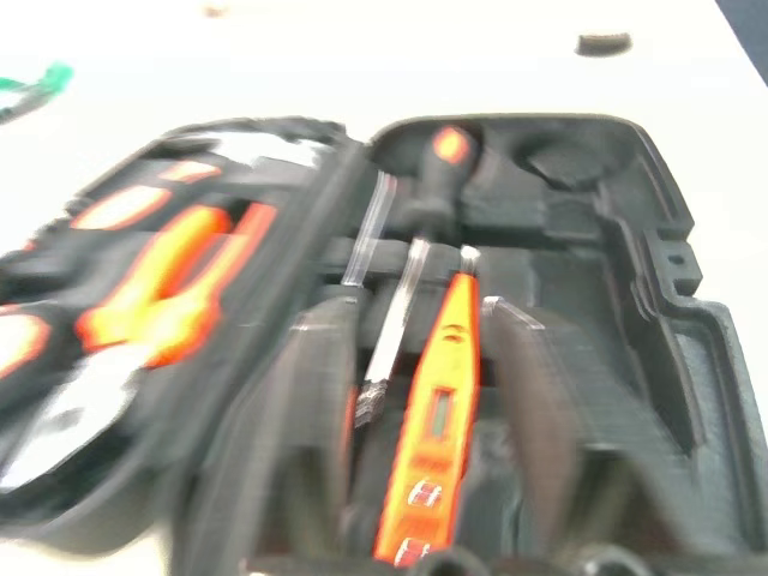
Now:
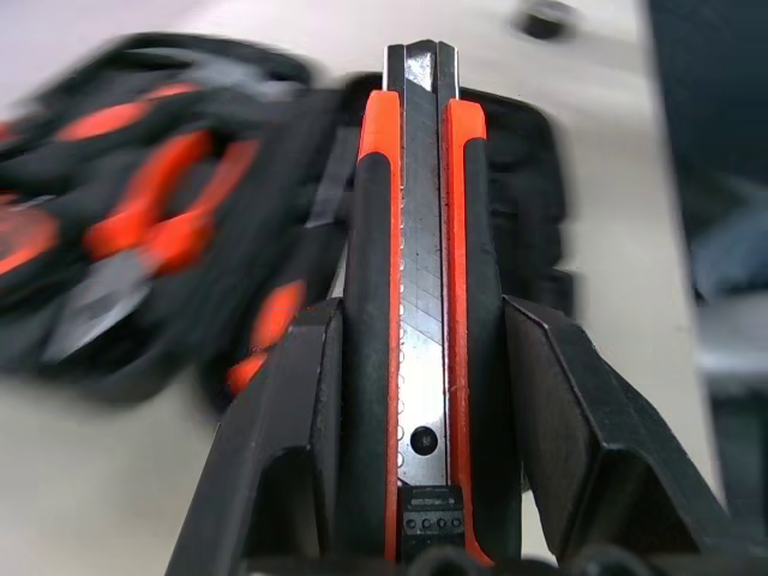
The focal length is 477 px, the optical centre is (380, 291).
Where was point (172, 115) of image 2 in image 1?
[189, 194]
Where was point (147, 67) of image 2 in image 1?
[174, 157]
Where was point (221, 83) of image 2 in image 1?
[245, 157]
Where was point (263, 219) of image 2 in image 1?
[277, 286]
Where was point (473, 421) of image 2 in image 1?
moved
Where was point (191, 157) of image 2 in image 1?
[202, 232]
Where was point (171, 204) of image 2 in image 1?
[178, 286]
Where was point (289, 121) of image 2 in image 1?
[315, 179]
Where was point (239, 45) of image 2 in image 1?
[265, 119]
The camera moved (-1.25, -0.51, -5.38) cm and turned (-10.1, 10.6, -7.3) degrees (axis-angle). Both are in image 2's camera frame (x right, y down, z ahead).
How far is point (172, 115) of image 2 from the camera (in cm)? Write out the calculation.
Match in image 1: (189, 194)
Lens distortion: small
With the camera's turn undone = (189, 194) rotated by (10.1, -10.6, 7.3) degrees = (83, 53)
Disparity in x = 83 - 172 = -89 px
Pixels from centre = 83 - 380 = -297 px
Depth = (focal length * move right - pixels from centre * move ahead) / disparity = (477 * (-1.25) - (-297) * (-5.38)) / (-89) = (-596.25 - 1597.86) / (-89) = -2194.11 / (-89) = 24.7 cm
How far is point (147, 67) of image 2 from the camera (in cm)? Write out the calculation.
Match in image 1: (174, 157)
Lens distortion: small
With the camera's turn undone = (174, 157) rotated by (10.1, -10.6, 7.3) degrees = (66, 2)
Disparity in x = 66 - 147 = -81 px
Pixels from centre = 66 - 380 = -314 px
Depth = (focal length * move right - pixels from centre * move ahead) / disparity = (477 * (-1.25) - (-314) * (-5.38)) / (-81) = (-596.25 - 1689.32) / (-81) = -2285.57 / (-81) = 28.2 cm
